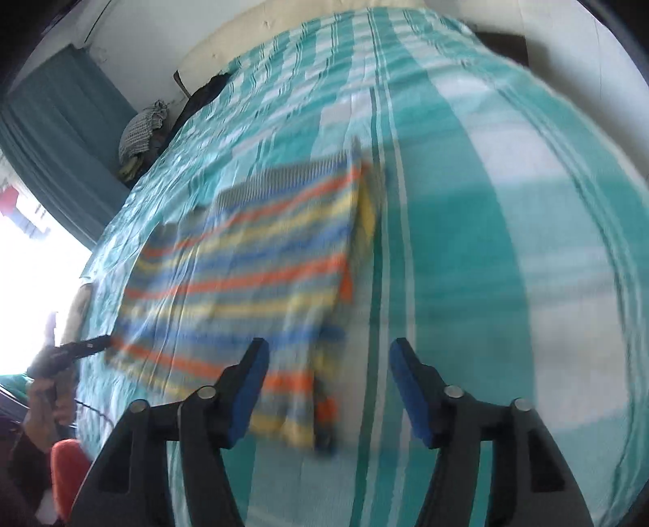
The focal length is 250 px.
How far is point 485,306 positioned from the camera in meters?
0.123

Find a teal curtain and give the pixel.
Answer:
(53,134)

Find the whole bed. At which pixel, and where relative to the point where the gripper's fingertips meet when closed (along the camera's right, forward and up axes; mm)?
(487, 243), offset (101, 7, 60)

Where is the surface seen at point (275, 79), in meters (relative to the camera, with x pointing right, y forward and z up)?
(-0.222, 0.793, 0.849)

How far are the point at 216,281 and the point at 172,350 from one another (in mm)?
91

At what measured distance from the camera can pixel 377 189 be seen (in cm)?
19.3

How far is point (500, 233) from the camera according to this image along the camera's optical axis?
0.439 ft

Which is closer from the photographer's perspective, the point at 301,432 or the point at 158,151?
the point at 301,432

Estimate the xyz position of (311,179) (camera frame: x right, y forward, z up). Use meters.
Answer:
(-0.016, 0.232, 0.099)

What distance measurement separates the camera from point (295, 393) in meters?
0.147

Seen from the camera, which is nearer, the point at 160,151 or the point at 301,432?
the point at 301,432

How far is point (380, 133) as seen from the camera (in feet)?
0.778

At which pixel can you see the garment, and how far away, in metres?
[243, 276], 0.217 metres

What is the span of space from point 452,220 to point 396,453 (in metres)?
0.152

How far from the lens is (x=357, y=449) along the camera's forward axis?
119 millimetres

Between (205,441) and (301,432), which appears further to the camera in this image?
(301,432)

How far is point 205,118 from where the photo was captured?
104.2cm

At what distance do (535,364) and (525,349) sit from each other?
0.036ft

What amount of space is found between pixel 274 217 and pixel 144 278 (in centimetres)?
26.3

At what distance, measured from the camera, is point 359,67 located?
49.2 centimetres
